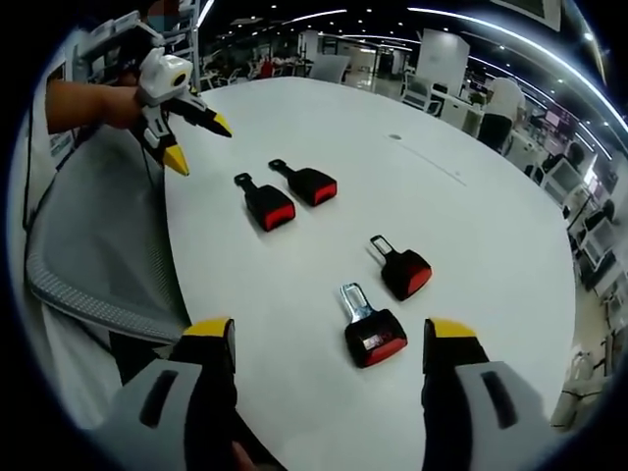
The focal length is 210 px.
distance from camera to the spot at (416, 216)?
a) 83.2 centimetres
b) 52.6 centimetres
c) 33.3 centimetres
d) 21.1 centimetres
c
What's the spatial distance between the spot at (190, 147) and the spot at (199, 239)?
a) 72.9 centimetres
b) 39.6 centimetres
b
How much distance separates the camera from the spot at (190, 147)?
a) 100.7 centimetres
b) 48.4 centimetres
b
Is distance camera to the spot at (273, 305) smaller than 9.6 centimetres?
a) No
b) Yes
a
